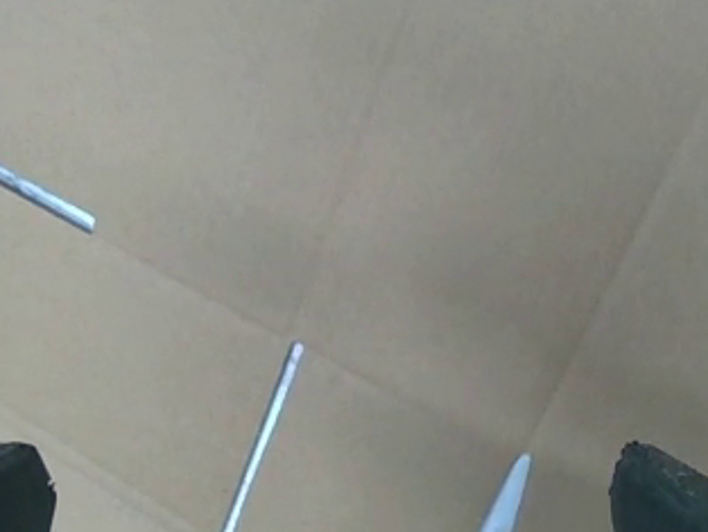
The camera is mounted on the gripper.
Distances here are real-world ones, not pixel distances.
| the spot at x=10, y=481 / the spot at x=609, y=404 distance | 0.123 meters |
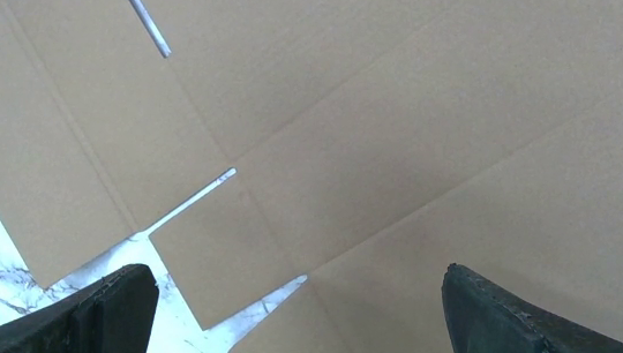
| the spot at x=614, y=59 / the spot at x=23, y=179 distance | 0.285 meters |
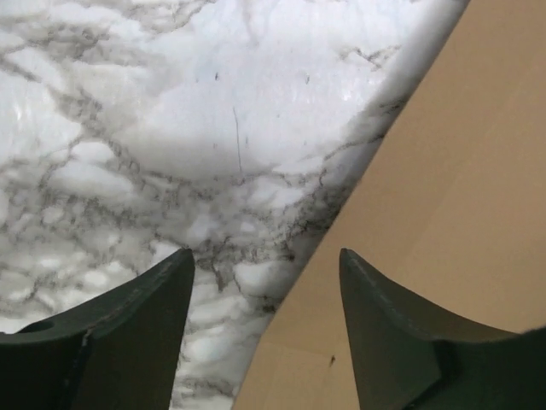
| the spot at x=244, y=202 / the spot at x=483, y=219 distance | 0.153 meters |
